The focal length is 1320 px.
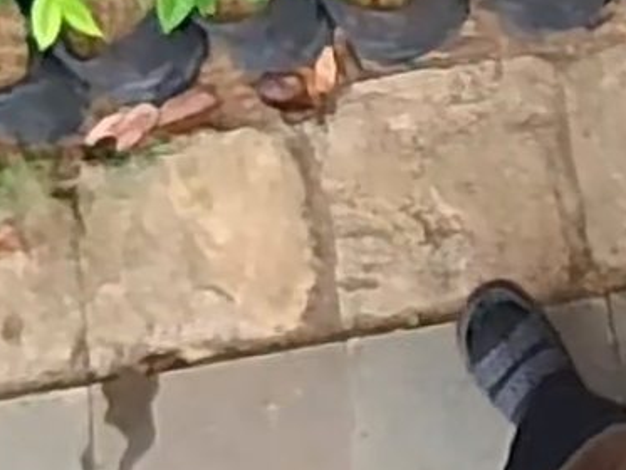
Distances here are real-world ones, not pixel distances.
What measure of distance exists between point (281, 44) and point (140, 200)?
0.257 meters

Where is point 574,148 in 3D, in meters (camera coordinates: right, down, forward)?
(0.305, -0.100, 1.517)

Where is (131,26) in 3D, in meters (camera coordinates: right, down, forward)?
(-0.206, -0.246, 1.599)

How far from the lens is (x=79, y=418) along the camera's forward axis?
63.81 inches

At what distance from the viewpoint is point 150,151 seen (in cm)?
171.0

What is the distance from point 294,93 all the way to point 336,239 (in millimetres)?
190

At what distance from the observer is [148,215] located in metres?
1.669

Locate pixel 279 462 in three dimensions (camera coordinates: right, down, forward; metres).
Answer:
(-0.033, 0.256, 1.547)

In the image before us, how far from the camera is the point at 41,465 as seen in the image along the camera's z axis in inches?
63.57

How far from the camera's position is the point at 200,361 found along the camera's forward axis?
5.359 feet

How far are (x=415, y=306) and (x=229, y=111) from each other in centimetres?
35.1

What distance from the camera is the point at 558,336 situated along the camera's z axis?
1.402 m

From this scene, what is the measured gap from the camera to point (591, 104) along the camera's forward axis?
151.8 cm

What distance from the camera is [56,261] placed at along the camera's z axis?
1.698 meters

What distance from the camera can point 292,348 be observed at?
5.114ft

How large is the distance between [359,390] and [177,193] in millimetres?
347
